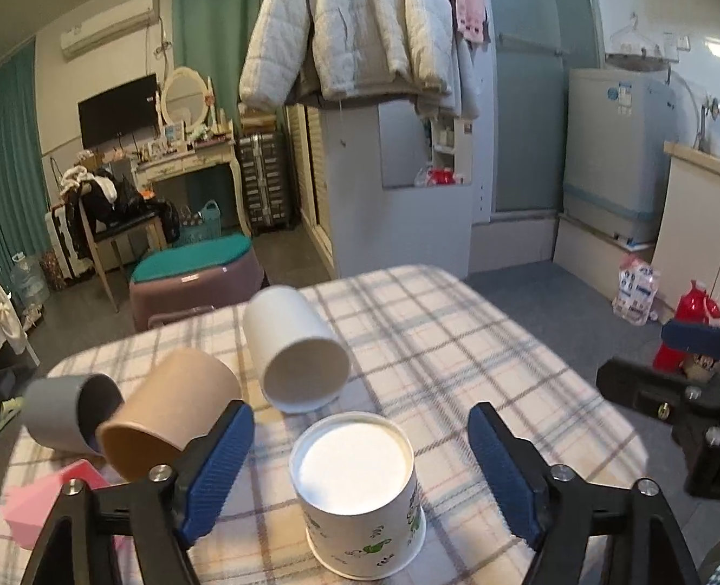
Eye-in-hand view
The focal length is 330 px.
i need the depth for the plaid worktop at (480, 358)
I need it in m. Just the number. 0.292
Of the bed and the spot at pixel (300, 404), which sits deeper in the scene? not found
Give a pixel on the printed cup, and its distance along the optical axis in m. (359, 494), 0.113 meters
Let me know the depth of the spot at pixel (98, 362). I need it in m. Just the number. 0.322
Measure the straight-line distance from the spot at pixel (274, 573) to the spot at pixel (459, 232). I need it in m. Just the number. 1.417
